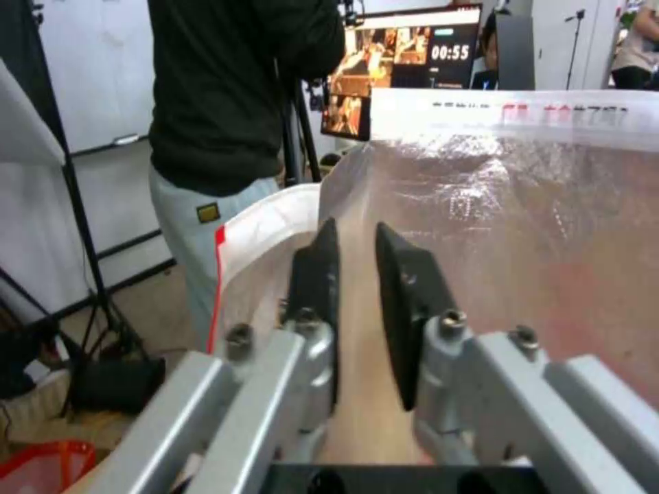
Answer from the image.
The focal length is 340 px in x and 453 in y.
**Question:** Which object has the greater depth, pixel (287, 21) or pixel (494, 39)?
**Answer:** pixel (494, 39)

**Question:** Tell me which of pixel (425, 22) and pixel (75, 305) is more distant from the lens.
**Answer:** pixel (75, 305)

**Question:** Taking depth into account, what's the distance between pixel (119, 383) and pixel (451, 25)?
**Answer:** about 5.9 ft

